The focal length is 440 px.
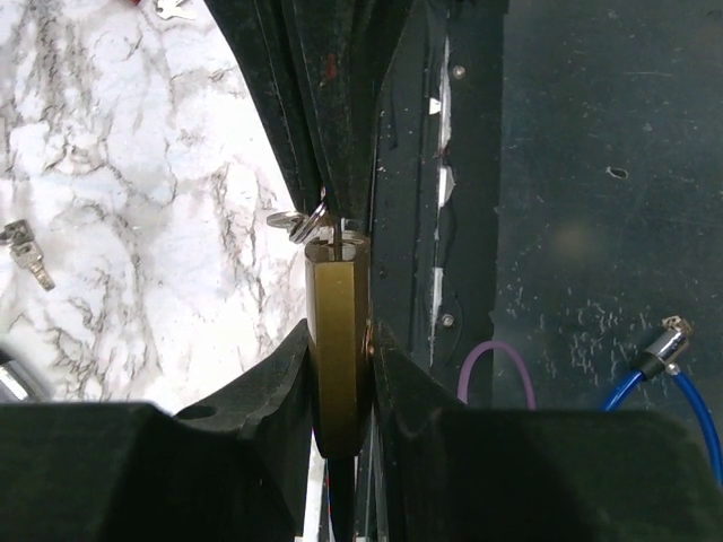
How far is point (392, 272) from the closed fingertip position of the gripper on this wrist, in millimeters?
263

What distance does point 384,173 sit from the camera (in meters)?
0.41

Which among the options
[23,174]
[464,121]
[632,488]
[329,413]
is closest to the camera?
[632,488]

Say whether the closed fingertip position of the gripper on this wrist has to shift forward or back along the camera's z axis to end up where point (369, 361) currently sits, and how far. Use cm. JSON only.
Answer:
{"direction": "back", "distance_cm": 3.9}

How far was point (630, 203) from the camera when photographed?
46.3cm

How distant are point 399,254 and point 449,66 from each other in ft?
0.63

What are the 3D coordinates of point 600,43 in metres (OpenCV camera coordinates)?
(0.250, -0.247, 0.464)

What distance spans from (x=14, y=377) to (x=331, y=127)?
367 mm

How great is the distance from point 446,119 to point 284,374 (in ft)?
1.26

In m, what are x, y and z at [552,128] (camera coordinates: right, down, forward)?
(0.192, -0.151, 0.448)

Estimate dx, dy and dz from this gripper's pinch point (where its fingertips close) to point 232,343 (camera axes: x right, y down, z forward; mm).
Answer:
(-106, 39, 227)

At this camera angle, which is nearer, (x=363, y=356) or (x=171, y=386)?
(x=363, y=356)

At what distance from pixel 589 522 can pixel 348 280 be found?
6.8cm

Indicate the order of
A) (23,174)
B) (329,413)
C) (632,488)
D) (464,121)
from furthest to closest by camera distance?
(464,121) → (23,174) → (329,413) → (632,488)

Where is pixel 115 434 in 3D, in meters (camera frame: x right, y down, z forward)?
(-0.018, 0.011, 0.032)

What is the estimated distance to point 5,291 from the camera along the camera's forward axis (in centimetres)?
34.3

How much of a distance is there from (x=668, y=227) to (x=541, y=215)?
0.503ft

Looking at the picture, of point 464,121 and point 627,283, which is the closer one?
point 464,121

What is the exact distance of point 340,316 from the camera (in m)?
0.09

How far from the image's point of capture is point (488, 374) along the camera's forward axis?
42.0 centimetres

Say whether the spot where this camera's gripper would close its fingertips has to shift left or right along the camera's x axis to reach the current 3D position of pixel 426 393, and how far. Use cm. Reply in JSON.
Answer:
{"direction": "right", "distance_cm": 1.8}

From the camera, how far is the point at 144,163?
369mm

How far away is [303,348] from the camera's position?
0.366 ft

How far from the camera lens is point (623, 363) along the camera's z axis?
451 millimetres

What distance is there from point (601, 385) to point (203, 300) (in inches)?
15.46

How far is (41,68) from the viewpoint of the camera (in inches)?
14.01

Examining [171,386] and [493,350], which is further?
[493,350]
